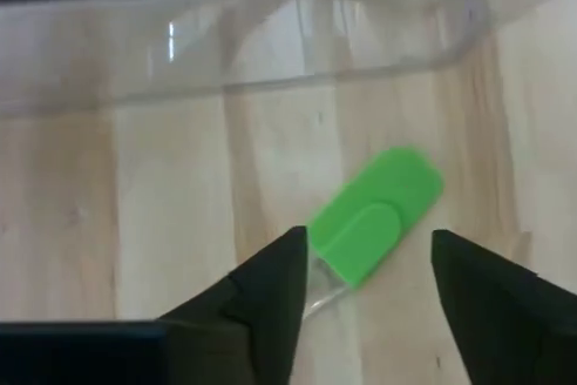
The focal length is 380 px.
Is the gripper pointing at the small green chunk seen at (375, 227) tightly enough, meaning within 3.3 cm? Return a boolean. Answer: True
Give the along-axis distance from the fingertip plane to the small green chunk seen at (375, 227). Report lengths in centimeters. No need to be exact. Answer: 5 cm
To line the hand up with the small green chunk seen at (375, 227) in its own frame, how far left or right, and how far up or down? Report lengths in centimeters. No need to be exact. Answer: Right by 1 cm; down by 2 cm
